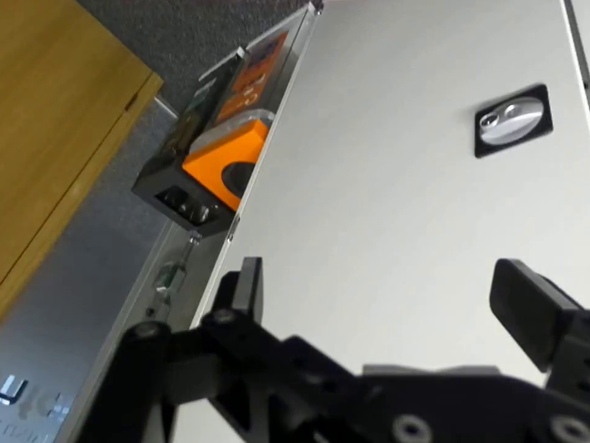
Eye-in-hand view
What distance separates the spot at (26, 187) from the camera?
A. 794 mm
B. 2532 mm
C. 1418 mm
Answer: C
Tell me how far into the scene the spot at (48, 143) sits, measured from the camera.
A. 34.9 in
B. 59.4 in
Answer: B
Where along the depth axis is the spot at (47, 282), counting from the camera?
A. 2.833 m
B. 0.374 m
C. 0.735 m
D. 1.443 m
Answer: D
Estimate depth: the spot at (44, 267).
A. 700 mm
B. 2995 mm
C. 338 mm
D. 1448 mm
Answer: D
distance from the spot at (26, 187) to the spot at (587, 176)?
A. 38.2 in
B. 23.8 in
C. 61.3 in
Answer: C
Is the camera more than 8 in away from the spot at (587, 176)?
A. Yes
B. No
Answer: A
